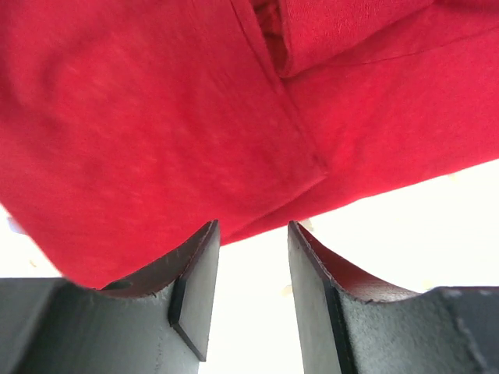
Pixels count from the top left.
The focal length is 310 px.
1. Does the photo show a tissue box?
no
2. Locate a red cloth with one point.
(172, 125)
